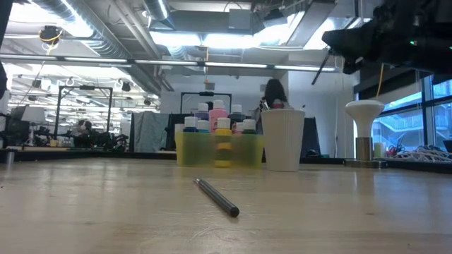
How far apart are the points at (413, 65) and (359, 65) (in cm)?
8.8
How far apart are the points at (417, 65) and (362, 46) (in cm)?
9.7
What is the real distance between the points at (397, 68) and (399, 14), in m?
0.126
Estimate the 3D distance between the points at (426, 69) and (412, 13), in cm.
12.8
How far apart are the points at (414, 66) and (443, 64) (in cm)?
3.7
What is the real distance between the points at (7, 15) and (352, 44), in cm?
59.8
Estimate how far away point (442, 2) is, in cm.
37.5
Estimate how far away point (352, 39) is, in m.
0.395
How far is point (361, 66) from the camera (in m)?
0.457
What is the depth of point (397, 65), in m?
0.400
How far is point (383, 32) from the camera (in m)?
0.356
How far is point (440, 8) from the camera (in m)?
0.376
